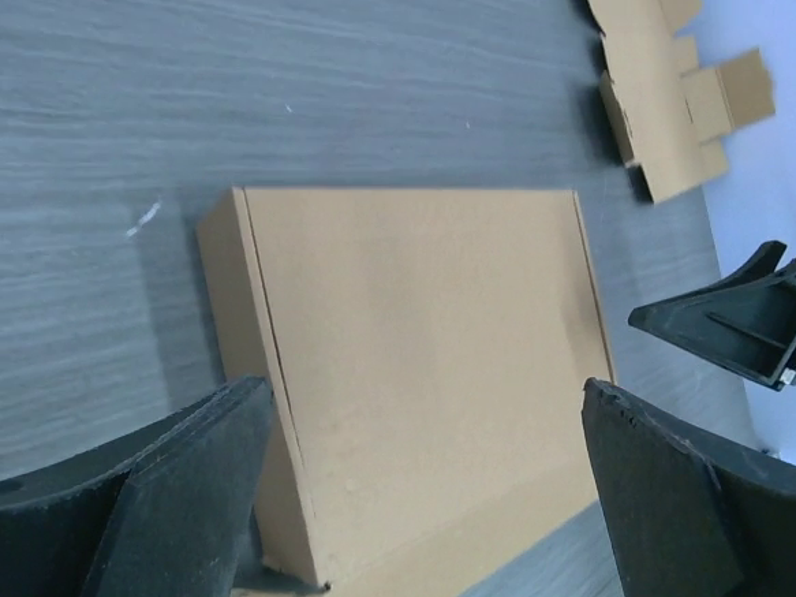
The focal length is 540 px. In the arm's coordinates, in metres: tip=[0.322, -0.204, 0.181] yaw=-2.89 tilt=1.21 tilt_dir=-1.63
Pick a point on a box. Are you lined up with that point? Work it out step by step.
Box: at (423, 328)
Spot straight below the gripper: (225, 414)
Gap right in the picture: about 0.081 m
Gap up in the picture: about 0.046 m
Picture right, in the arm's axes = (cos(yaw), sin(yaw)) = (cos(-2.89), sin(-2.89)) = (-0.969, -0.249)
Picture up, in the arm's axes = (-sin(yaw), cos(yaw)) = (0.249, -0.969)
Move = gap right * picture right + gap up * picture up = 0.081 * (-0.969, -0.249) + 0.046 * (0.249, -0.969) = (-0.067, -0.065) m
New position = tip + move = (0.322, -0.204) + (-0.067, -0.065) = (0.255, -0.269) m
Length of the move = sqrt((-0.067)^2 + (-0.065)^2) = 0.093 m
Lined up (within 0.02 m)? 0.093 >= 0.02, so no
